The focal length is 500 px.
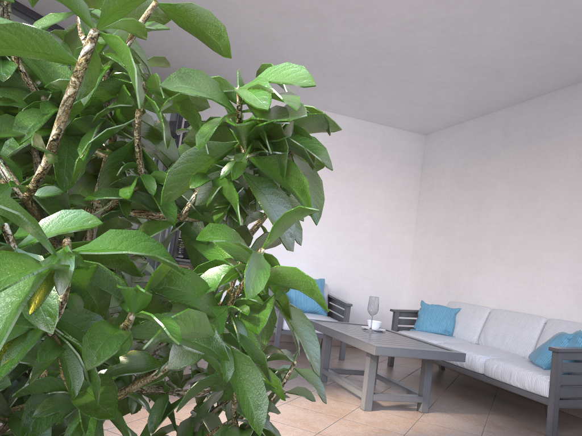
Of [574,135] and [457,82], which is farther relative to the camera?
[457,82]

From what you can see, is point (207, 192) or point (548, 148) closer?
point (207, 192)

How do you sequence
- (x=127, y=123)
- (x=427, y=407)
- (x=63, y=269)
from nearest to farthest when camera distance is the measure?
(x=63, y=269) < (x=127, y=123) < (x=427, y=407)

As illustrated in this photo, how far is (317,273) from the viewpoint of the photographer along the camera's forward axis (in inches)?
245

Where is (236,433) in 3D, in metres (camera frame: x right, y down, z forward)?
(-0.04, 0.16, 0.38)

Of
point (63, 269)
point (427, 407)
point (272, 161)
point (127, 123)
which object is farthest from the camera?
point (427, 407)

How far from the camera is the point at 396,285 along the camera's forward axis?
6.59m

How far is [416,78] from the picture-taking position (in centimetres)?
496

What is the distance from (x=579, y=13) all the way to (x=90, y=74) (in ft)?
13.4

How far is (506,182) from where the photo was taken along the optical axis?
17.3ft

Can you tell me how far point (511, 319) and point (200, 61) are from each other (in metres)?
3.97

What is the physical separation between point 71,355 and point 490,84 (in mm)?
5253

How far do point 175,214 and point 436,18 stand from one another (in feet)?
13.0

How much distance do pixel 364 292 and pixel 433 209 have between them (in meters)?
1.37

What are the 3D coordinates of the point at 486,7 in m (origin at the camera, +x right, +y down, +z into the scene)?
(1.39, -1.49, 3.57)

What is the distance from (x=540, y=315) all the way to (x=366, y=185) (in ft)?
8.72

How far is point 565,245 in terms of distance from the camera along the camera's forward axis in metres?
4.45

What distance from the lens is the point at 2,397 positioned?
1.18 feet

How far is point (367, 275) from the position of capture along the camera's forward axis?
21.2 ft

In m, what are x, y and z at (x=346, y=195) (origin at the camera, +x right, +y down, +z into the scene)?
(0.70, -0.29, 6.40)

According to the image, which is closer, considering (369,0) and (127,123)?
(127,123)

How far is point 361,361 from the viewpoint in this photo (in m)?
5.41

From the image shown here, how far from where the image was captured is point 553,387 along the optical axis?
11.1ft
